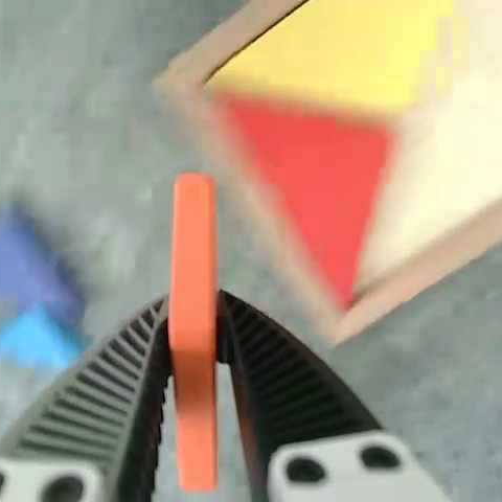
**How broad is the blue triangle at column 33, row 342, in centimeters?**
3 centimeters.

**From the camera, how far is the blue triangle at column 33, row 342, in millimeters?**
187 millimeters.

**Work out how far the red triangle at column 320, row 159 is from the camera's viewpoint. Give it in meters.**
0.16 meters.

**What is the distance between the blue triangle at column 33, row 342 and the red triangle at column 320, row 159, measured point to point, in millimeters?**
130 millimeters.

